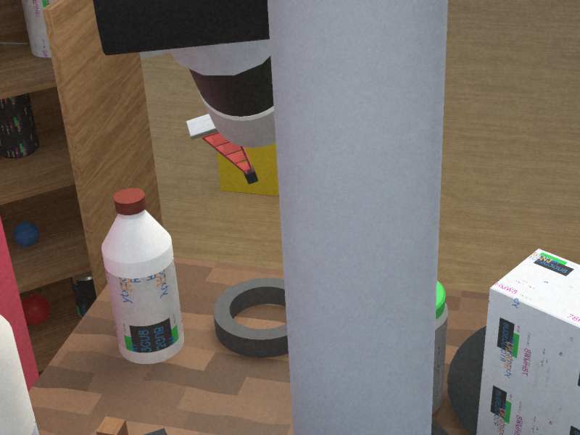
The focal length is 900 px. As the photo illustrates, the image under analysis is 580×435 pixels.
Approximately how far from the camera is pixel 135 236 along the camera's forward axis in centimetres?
86.6

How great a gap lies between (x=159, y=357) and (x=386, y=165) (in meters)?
0.578

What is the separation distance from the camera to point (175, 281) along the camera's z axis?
91.3 centimetres

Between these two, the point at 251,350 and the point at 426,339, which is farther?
the point at 251,350

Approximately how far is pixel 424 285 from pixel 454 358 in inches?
18.20

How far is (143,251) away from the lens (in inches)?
34.16

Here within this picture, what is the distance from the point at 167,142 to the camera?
313.5 cm

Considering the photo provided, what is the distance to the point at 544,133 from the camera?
10.083ft

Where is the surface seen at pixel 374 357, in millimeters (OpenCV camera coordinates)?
(43, 71, 457)

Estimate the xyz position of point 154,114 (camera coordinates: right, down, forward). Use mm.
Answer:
(-504, -385, 3343)

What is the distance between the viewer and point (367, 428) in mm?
479

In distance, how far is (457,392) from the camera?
0.852 meters

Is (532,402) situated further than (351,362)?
Yes

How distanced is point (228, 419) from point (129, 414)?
0.097 meters

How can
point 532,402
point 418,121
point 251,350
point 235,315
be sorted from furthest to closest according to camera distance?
point 235,315 → point 251,350 → point 532,402 → point 418,121

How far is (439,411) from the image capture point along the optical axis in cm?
85.4

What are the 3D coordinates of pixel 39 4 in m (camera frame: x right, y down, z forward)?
(-0.442, -0.376, 1.584)

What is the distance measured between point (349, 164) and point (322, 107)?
0.029 metres

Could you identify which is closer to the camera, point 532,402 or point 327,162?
point 327,162

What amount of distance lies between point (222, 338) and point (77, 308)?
1.060 meters

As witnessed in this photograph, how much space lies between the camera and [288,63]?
0.396m

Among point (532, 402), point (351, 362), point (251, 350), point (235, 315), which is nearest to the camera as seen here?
point (351, 362)

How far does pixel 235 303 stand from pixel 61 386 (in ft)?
0.667
